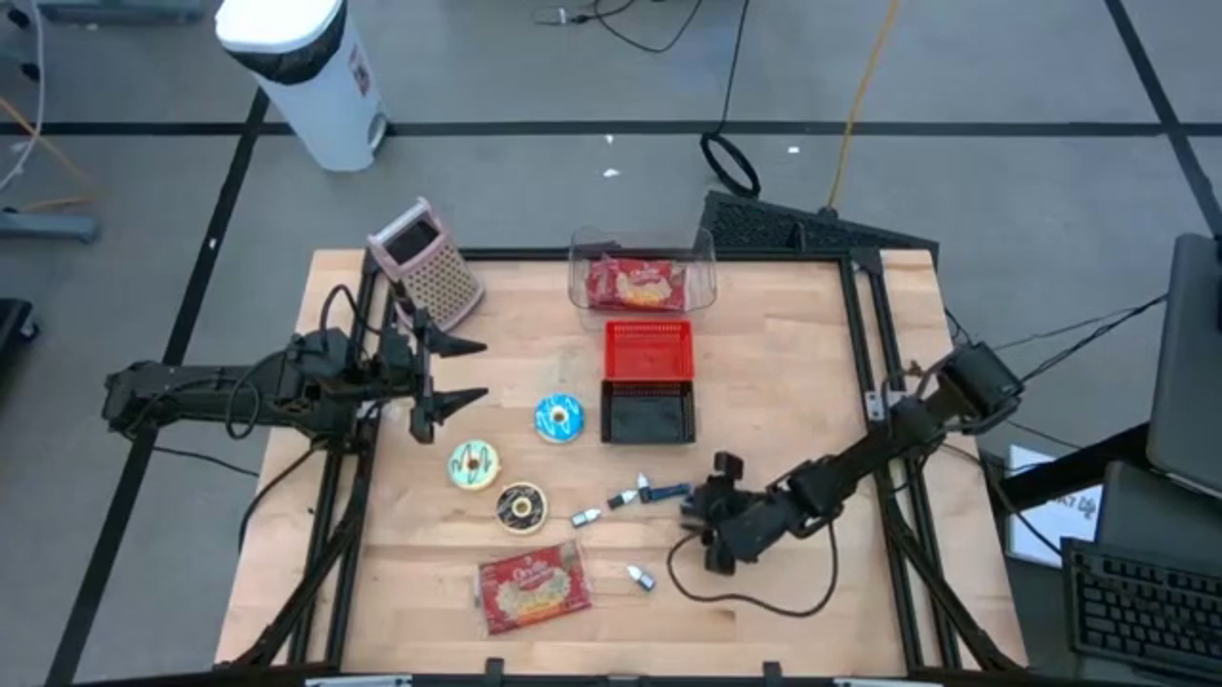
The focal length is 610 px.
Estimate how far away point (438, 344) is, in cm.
83.0
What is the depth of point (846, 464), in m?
0.752
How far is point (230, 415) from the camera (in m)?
0.867
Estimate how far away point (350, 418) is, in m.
0.929
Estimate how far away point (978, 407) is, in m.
0.667
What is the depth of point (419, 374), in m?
0.801
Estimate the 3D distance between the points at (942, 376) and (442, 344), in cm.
62.7
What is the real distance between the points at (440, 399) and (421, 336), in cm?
10.8
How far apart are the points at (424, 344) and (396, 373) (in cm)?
9.1
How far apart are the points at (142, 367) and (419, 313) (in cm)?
35.6
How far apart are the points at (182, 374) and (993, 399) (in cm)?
97.5
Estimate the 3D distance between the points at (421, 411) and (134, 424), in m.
0.404
